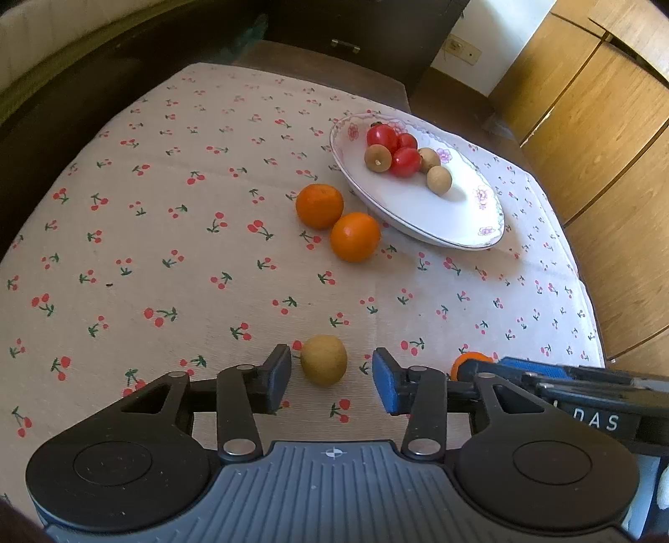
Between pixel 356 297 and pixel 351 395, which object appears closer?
pixel 351 395

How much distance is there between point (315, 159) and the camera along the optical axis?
10.58 inches

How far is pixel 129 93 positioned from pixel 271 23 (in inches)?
28.27

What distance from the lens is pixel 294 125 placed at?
0.960 feet

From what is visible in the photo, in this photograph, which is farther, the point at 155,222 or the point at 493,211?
the point at 493,211

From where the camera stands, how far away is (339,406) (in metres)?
0.164

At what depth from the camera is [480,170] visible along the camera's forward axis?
15.00 inches

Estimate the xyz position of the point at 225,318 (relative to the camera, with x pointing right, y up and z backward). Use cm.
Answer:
(-6.0, -2.0, -16.7)

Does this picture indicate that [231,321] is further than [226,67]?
No

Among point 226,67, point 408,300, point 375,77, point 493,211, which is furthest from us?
point 375,77

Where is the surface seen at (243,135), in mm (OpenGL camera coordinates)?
(-82, 135, -256)

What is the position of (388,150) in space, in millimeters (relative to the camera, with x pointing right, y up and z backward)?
(50, 121, -266)

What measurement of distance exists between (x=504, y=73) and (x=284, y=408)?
157.8cm

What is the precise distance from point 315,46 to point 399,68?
0.895 ft

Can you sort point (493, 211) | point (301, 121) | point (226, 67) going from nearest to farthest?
point (493, 211) → point (301, 121) → point (226, 67)

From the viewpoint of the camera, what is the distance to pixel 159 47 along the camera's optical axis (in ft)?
0.889

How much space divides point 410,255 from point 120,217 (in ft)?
0.709

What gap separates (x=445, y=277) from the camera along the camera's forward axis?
0.799 ft

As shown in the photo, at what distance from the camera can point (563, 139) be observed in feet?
2.413

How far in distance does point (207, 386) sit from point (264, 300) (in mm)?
94

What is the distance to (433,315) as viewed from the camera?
220mm

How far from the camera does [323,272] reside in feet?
0.679

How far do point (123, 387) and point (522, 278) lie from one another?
0.347 metres
